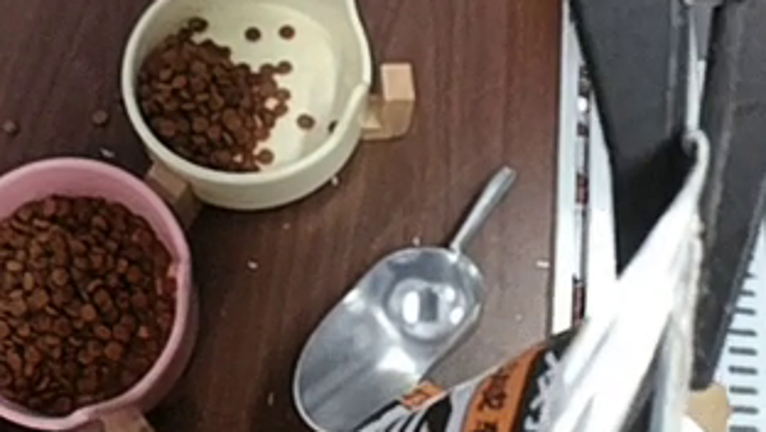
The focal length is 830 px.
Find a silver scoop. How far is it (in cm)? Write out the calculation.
Position in the image: (413, 303)
Edges: (376, 263), (454, 341)
Apparent size = √((454 - 376)² + (341 - 263)²) = 110 px
True size ≈ 5.3 cm
Distance from the camera = focal length × true size / apparent size = 830 × 5.3 / 110 = 40.0 cm
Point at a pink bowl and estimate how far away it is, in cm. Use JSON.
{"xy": [55, 177], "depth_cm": 35.9}
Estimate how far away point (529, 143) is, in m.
0.470
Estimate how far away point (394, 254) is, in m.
0.402
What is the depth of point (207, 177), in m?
0.369
